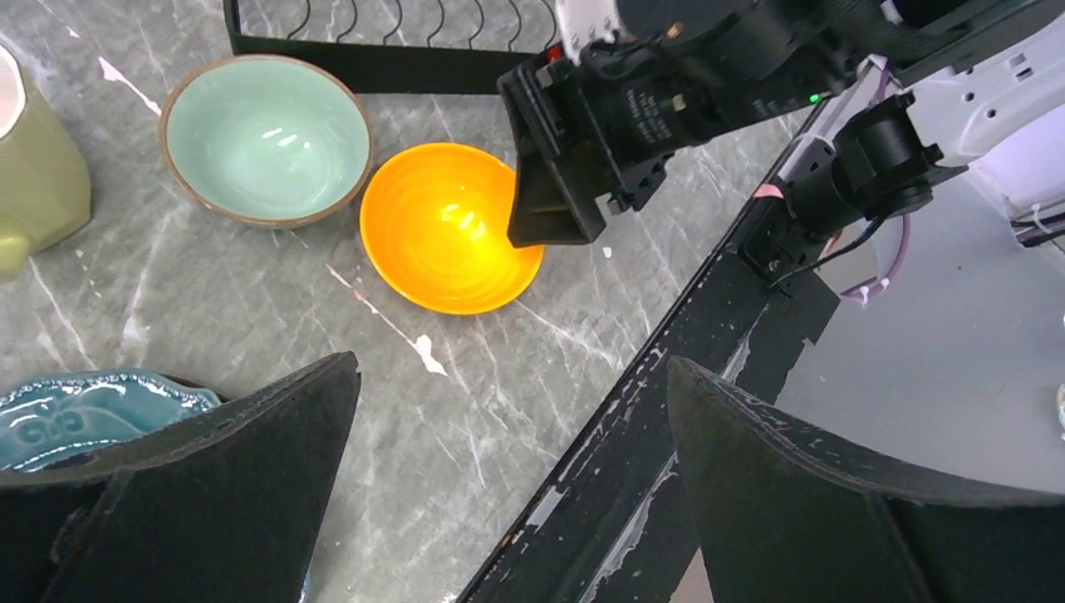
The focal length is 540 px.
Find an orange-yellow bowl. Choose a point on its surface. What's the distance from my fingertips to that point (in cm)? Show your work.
Where the fingertips would meet: pixel (508, 368), depth: about 14.9 cm
Orange-yellow bowl: pixel (433, 214), depth: about 38.8 cm
Ahead = object depth - fingertip depth = 38.8 - 14.9 = 23.9 cm
Right of the fingertips: about -6.3 cm
Down from the fingertips: about -8.2 cm
Distance = sqrt(ahead^2 + right^2 + down^2) = sqrt(23.9^2 + (-6.3)^2 + (-8.2)^2) = 26.0 cm
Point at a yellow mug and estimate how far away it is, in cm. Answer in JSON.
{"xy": [45, 194], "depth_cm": 28.3}
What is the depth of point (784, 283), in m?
0.504
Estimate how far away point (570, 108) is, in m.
0.280
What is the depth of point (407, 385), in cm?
37.5
